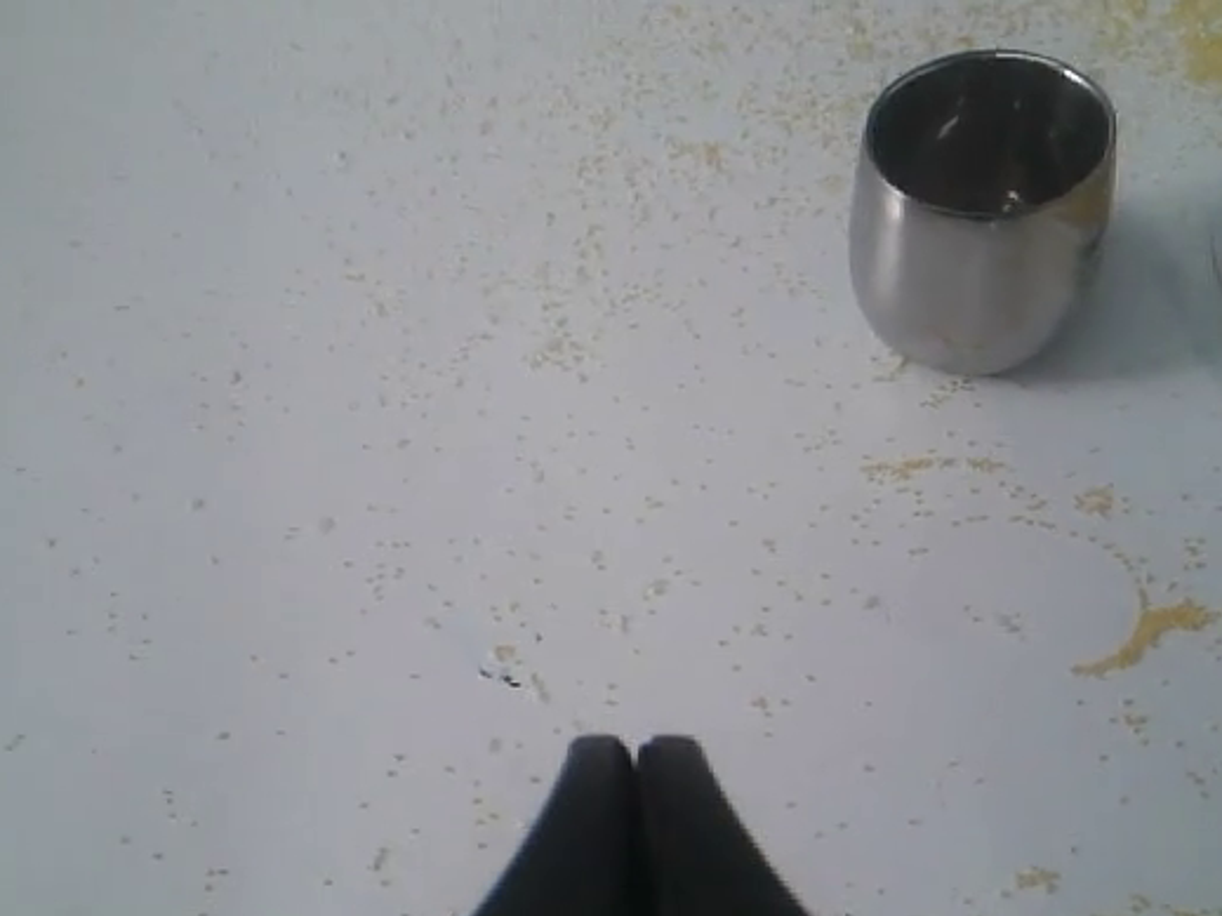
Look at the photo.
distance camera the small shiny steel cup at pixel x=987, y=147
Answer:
about 33.8 centimeters
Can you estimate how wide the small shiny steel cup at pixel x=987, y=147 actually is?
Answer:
about 6.7 centimeters
